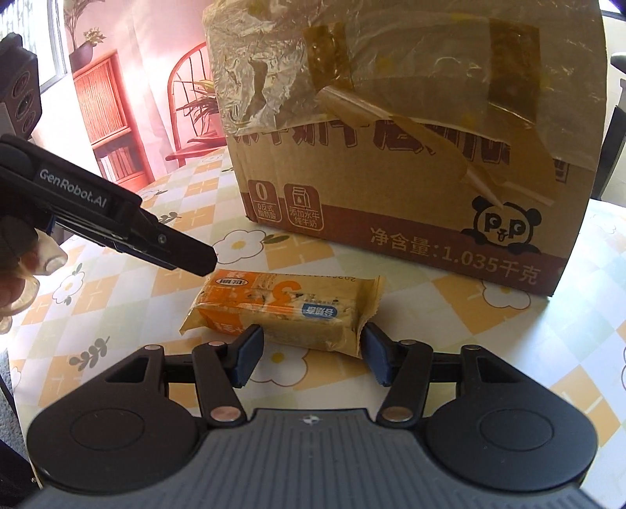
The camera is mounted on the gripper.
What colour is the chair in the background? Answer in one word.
Red
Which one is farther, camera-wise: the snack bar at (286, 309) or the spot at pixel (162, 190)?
the spot at pixel (162, 190)
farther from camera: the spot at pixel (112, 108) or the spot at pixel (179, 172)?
Looks like the spot at pixel (112, 108).
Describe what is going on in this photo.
A black two-fingered gripper is positioned around a small wrapped snack, with a large taped cardboard box standing behind it. On the left, a hand holds another black device labelled GenRobot.AI. A red chair and a shelf can be seen in the background.
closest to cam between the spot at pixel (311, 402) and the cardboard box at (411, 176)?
The spot at pixel (311, 402) is nearer.
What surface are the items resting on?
They are on a table covered with a checked, flower-patterned tablecloth.
